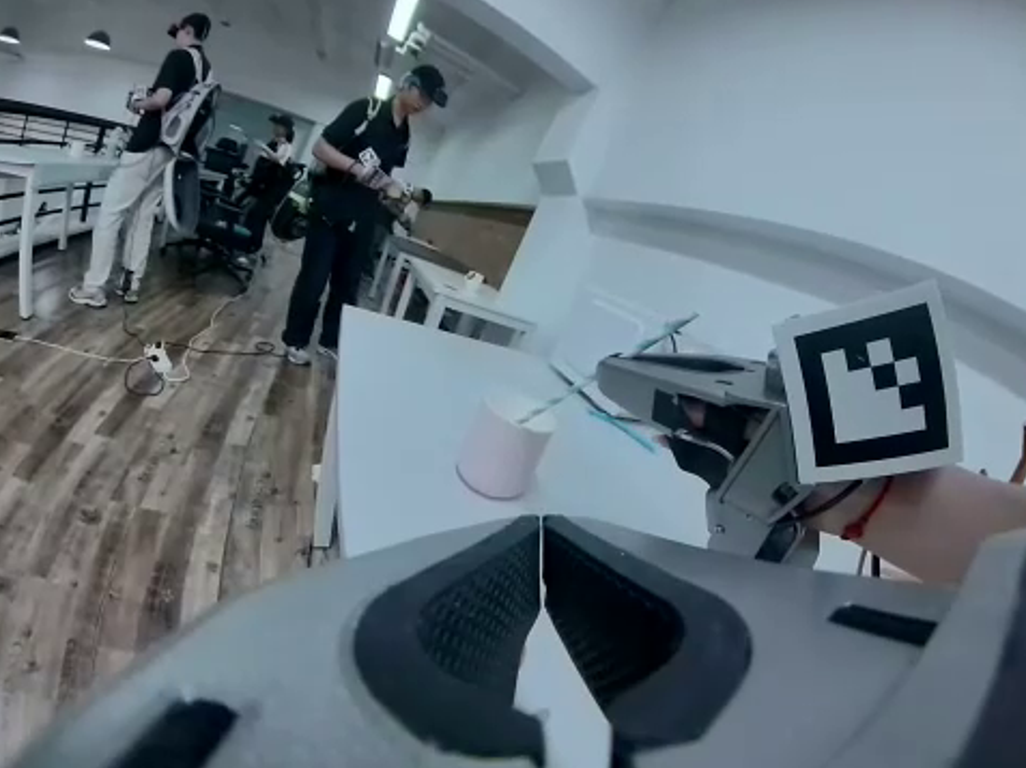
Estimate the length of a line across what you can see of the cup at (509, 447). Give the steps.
Real size ~ 7.6 cm
Opposite edges: (469, 430), (540, 461)
Size in the image = sqrt((540 - 469)**2 + (461 - 430)**2) = 77 px
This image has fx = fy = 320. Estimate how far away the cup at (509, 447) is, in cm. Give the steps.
Depth = focal length * real size / size in the image = 320 * 7.6 / 77 = 31.6 cm
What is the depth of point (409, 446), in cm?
33.0
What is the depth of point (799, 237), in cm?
86.9
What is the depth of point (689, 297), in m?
1.23
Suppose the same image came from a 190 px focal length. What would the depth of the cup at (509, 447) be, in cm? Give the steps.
Depth = focal length * real size / size in the image = 190 * 7.6 / 77 = 18.8 cm
